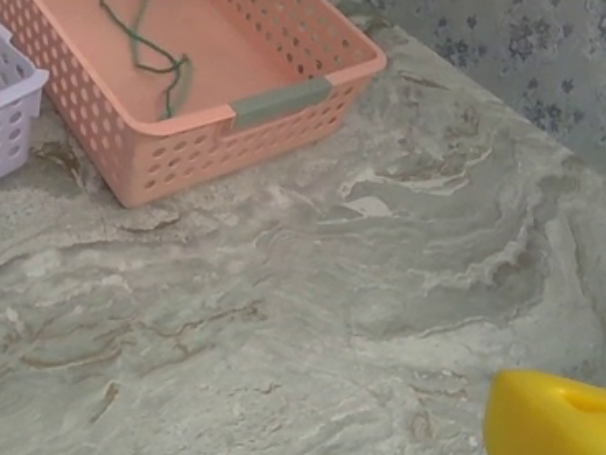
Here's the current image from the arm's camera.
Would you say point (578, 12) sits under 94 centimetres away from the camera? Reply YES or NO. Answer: YES
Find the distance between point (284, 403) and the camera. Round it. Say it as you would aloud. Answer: thirty-seven centimetres
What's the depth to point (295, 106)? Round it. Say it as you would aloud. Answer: forty-two centimetres
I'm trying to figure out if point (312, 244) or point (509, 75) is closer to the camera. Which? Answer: point (312, 244)
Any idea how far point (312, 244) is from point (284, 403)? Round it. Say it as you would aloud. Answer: twelve centimetres
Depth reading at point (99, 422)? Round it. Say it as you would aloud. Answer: thirty-three centimetres
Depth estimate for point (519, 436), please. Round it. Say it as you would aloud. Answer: nine centimetres
